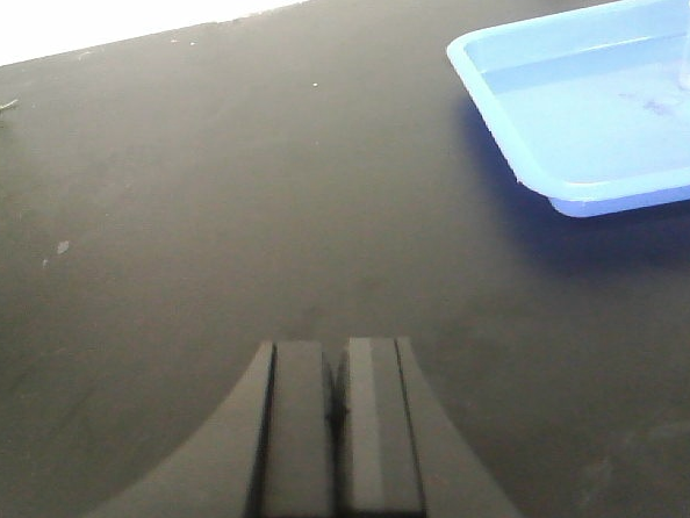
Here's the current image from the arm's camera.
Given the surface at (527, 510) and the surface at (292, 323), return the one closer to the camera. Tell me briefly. The surface at (527, 510) sits closer.
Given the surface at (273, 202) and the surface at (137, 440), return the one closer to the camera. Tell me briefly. The surface at (137, 440) sits closer.
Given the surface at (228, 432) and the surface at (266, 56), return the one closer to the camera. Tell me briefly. The surface at (228, 432) sits closer.
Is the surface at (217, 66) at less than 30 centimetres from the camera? Nope.
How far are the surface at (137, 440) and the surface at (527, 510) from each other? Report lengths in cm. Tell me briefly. My estimate is 16.8 centimetres.
